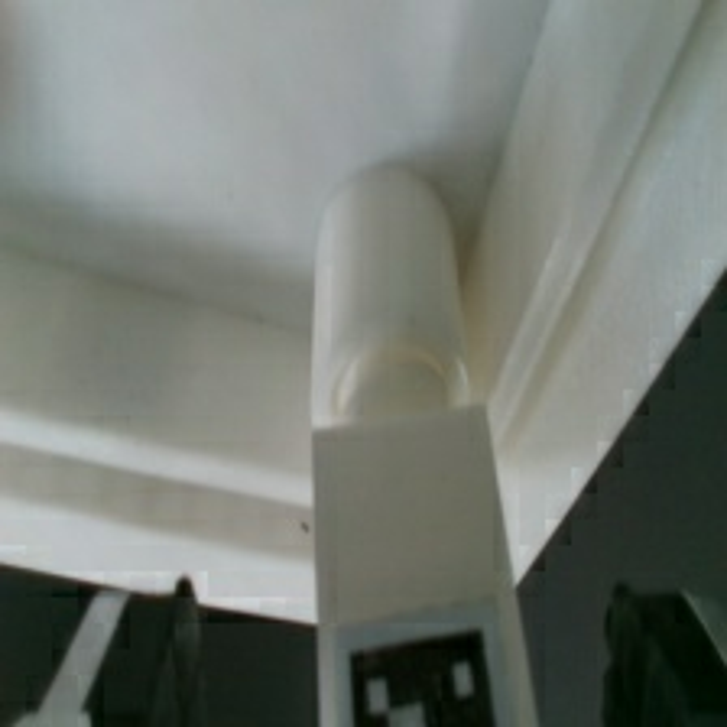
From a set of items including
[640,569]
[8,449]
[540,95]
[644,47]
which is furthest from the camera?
[640,569]

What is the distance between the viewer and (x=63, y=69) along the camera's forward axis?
0.10 metres

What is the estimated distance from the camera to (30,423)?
0.10 meters

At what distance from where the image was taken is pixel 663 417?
0.514 ft

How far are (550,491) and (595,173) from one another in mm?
49

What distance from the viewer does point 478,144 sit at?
106 millimetres

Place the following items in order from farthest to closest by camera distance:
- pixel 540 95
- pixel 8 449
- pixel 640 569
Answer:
1. pixel 640 569
2. pixel 8 449
3. pixel 540 95

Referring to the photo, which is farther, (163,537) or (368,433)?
(163,537)

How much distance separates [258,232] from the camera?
0.11 m

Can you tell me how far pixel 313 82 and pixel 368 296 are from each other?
2.6 cm

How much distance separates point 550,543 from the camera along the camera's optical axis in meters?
0.19

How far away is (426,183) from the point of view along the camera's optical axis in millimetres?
109

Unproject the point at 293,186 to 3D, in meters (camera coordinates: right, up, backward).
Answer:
(-0.016, 0.021, -0.109)

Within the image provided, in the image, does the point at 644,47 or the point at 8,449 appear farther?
the point at 8,449

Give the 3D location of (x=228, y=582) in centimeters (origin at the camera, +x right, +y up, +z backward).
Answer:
(-3.7, -3.3, -13.5)

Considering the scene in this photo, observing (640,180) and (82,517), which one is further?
(82,517)

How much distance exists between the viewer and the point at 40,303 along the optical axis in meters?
0.11

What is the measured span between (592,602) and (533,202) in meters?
0.15

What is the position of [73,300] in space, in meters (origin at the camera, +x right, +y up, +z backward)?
(-0.065, 0.007, -0.114)

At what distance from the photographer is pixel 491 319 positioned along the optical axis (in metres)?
0.11

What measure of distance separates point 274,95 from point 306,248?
0.073ft

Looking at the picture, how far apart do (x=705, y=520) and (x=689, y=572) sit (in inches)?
0.93
